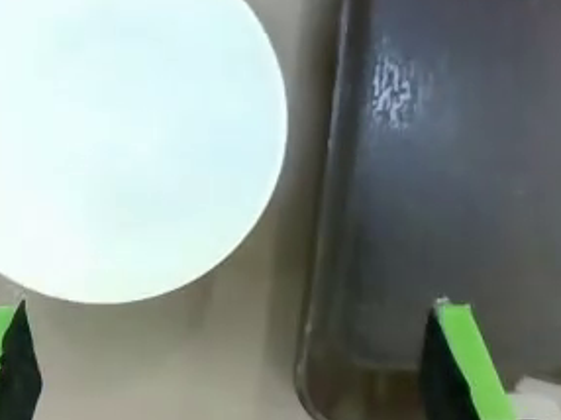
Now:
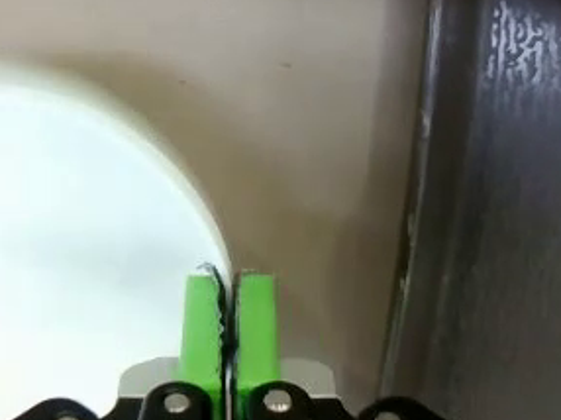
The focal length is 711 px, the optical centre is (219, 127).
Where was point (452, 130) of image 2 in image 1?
[356, 46]
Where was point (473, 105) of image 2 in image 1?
[372, 27]
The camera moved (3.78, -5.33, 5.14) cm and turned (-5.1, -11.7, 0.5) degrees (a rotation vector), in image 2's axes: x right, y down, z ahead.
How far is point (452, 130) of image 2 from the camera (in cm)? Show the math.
Match in image 1: (356, 46)
Lens distortion: too large to triangulate
Estimated depth ≈ 18.6 cm
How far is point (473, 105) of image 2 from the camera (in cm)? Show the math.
Match in image 1: (372, 27)
Lens distortion: too large to triangulate
Estimated depth ≈ 18.4 cm
